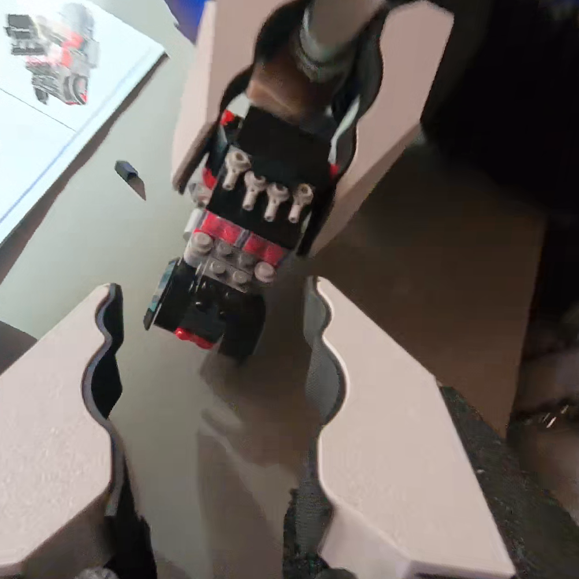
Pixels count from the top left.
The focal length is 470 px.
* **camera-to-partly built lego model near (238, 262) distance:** 16 cm
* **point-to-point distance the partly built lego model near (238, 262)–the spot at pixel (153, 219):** 7 cm
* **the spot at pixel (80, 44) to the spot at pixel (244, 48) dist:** 12 cm
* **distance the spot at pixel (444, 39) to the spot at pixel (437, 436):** 16 cm
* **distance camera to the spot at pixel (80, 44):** 24 cm
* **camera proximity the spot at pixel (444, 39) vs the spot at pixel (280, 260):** The spot at pixel (280, 260)
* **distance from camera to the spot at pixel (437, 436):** 8 cm
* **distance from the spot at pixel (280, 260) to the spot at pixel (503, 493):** 10 cm
